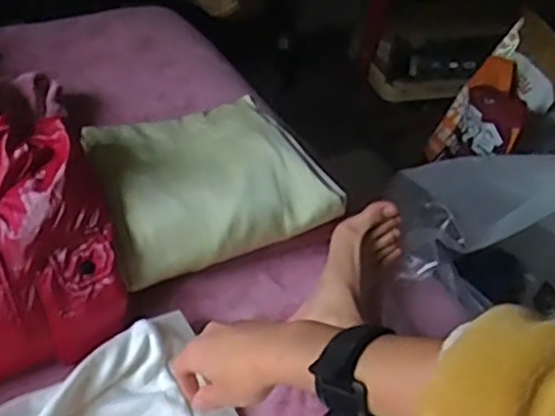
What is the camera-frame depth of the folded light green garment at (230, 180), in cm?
85.0
